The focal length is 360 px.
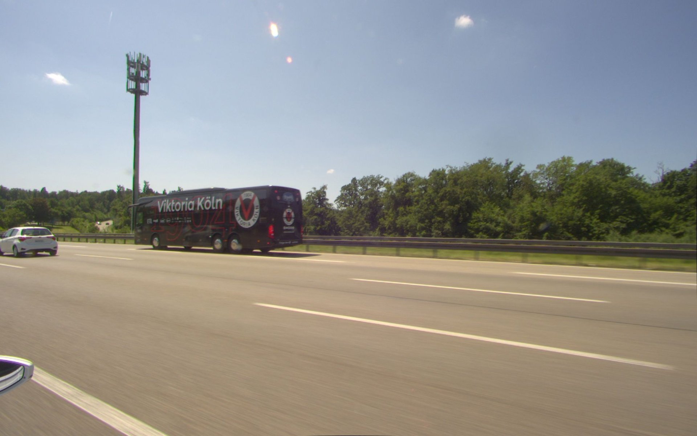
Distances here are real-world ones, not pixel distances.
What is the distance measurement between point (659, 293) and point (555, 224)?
240 feet

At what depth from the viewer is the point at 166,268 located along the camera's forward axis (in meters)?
13.3

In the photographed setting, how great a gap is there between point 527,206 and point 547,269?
67.0 meters

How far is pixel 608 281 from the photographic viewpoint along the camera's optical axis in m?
9.80

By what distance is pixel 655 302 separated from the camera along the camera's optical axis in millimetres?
7214

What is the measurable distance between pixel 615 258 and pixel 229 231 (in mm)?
18843

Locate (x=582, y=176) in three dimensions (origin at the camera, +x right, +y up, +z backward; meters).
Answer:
(49.67, 9.97, -75.77)

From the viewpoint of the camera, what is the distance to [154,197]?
23.5 meters

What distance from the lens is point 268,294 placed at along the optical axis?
7936mm

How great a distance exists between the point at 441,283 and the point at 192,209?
16741mm

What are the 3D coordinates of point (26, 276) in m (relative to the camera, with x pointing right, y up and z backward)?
(-10.15, -1.57, -11.23)

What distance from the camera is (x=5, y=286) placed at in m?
9.28

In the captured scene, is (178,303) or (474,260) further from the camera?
(474,260)

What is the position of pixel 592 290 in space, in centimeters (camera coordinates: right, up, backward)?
(584, -151, -853)

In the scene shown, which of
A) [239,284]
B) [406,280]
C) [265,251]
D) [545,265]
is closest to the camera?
[239,284]

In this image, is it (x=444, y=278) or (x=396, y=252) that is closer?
(x=444, y=278)

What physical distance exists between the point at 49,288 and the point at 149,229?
15.3m

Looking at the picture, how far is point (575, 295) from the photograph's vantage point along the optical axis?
778 cm

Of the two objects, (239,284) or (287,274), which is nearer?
(239,284)

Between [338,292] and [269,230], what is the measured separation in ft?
34.1

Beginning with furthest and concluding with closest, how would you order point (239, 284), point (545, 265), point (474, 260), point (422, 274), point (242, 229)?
point (242, 229)
point (474, 260)
point (545, 265)
point (422, 274)
point (239, 284)

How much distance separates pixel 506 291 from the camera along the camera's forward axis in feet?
27.4

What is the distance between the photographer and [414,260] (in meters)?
16.1
